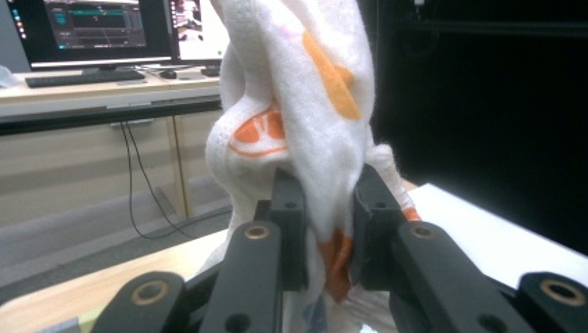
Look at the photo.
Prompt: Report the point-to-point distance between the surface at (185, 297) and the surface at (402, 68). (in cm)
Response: 176.2 centimeters

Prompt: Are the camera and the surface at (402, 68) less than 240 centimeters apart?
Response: yes

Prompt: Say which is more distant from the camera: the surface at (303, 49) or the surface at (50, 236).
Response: the surface at (50, 236)

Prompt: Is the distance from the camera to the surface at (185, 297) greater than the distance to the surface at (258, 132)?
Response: no

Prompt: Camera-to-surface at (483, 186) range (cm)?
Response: 129.4 centimeters

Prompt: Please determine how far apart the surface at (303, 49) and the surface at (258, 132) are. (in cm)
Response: 2.7 centimeters

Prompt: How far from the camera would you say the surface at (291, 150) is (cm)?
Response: 8.6 centimeters

